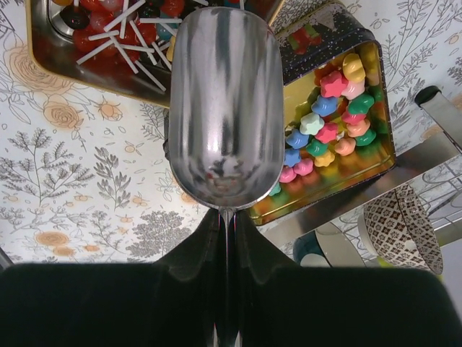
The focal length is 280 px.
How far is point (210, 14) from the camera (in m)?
0.135
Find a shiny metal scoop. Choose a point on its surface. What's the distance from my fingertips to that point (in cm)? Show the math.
Where the fingertips would meet: pixel (228, 213), depth ≈ 14.9 cm
Shiny metal scoop: pixel (227, 126), depth ≈ 13.0 cm
Forward = object depth − fingertip depth = 13.0 − 14.9 = -1.9 cm
Right of the fingertips ≈ -0.1 cm
Down from the fingertips ≈ -4.2 cm
Total distance = √(forward² + right² + down²) = √((-1.9)² + (-0.1)² + (-4.2)²) = 4.6 cm
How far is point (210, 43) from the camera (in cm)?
13.4
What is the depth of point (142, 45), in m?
0.189
